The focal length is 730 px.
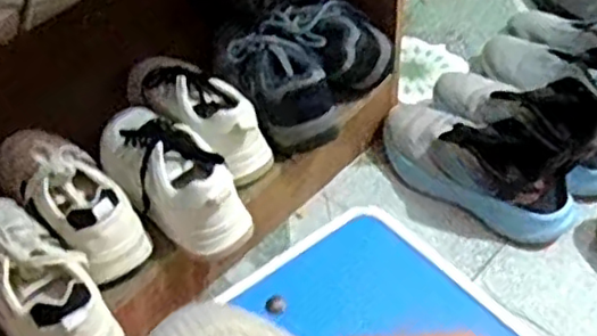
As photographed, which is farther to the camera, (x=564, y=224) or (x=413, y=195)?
(x=413, y=195)

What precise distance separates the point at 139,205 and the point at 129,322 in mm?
130

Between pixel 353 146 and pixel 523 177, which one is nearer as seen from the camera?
pixel 523 177

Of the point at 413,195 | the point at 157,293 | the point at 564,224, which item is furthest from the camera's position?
the point at 413,195

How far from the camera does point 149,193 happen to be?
80.5cm

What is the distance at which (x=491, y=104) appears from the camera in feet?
3.299

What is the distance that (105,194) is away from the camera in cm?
76.3

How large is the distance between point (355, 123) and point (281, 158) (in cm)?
15.4

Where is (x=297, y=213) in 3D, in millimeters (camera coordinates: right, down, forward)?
(-2, 62, 996)

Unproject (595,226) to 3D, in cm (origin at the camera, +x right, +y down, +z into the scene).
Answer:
(37.7, 7.4, 93.4)

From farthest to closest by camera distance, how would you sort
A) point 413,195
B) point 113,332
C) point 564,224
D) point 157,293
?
1. point 413,195
2. point 564,224
3. point 157,293
4. point 113,332

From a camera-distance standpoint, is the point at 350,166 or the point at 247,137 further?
the point at 350,166

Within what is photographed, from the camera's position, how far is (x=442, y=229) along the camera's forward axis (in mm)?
978

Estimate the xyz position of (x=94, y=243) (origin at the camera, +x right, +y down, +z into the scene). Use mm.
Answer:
(-213, 79, 772)

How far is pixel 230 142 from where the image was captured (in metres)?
0.852

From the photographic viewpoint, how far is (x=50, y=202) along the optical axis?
77.8 centimetres

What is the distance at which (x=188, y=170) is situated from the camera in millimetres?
811

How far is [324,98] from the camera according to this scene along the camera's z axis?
902 millimetres

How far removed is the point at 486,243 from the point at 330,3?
0.366 meters

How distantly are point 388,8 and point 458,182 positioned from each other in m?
0.246

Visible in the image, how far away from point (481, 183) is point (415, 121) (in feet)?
0.503

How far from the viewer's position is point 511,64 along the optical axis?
115.6 centimetres

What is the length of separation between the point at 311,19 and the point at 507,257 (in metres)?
0.394
